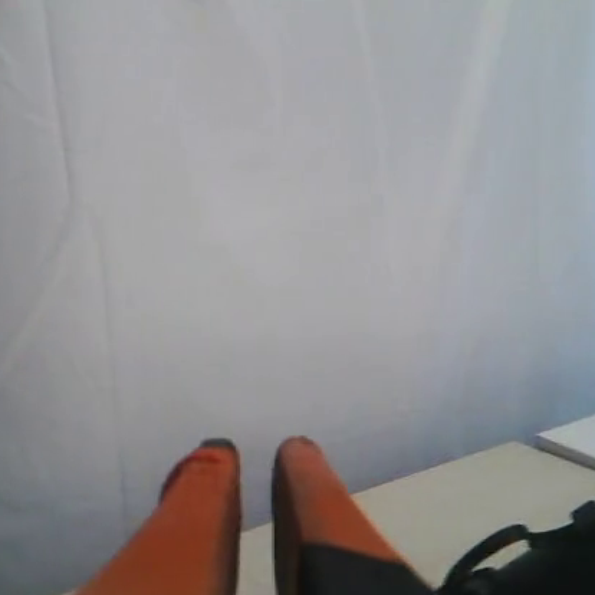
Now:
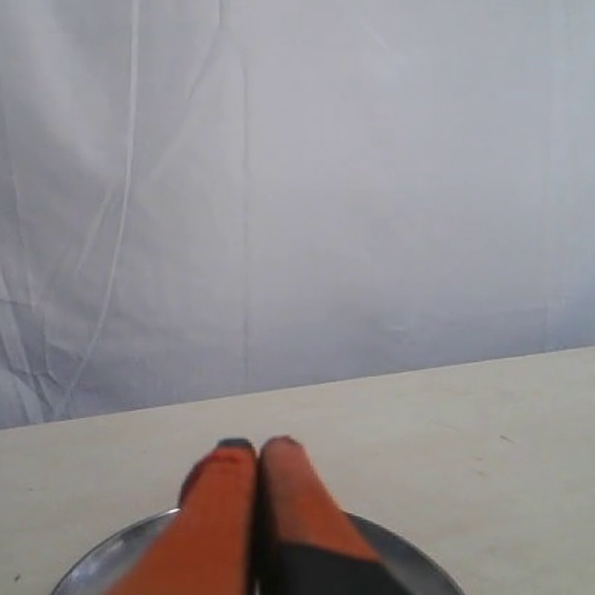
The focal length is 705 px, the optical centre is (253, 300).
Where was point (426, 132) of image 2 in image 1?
[282, 278]
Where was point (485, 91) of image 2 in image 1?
[331, 236]
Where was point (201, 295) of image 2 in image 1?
[74, 461]
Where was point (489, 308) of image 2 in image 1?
[358, 429]
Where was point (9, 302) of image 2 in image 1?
out of view
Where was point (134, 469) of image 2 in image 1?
out of view
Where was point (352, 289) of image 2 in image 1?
[227, 431]
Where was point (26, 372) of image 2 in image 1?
out of view
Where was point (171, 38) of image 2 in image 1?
[24, 220]
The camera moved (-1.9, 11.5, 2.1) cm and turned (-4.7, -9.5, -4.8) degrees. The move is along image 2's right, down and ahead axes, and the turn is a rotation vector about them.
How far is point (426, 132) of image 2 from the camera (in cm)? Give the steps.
In image 1: (282, 278)
Lens distortion: small
Corrected for the turn = (282, 278) rotated by (4.7, 9.5, 4.8) degrees = (406, 226)
Shift in y = 226 - 132 = 94 px
Pixels from centre = 226 - 300 = -74 px
Depth = (focal length · move down - pixels from centre · move ahead) / shift = (705 · 11.5 - (-74) · 2.1) / 94 = (8107.5 - (-155.4)) / 94 = 8262.9 / 94 = 87.9 cm
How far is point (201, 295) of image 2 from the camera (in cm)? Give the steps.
In image 1: (74, 461)
Lens distortion: small
Corrected for the turn = (74, 461) rotated by (4.7, 9.5, 4.8) degrees = (186, 387)
Shift in y = 387 - 295 = 92 px
Pixels from centre = 387 - 300 = 87 px
Depth = (focal length · move down - pixels from centre · move ahead) / shift = (705 · 11.5 - 87 · 2.1) / 92 = (8107.5 - 182.7) / 92 = 7924.8 / 92 = 86.1 cm
